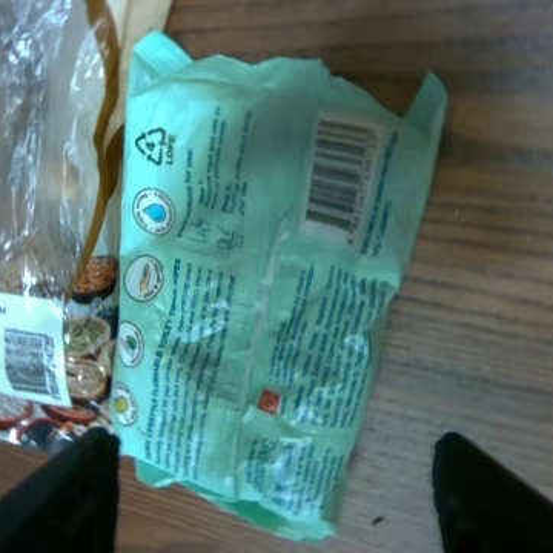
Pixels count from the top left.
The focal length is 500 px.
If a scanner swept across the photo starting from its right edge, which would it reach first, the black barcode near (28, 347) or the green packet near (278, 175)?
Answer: The green packet
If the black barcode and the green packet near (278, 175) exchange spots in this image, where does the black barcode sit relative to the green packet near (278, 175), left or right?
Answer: Right
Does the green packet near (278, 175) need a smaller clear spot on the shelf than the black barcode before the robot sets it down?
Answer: No
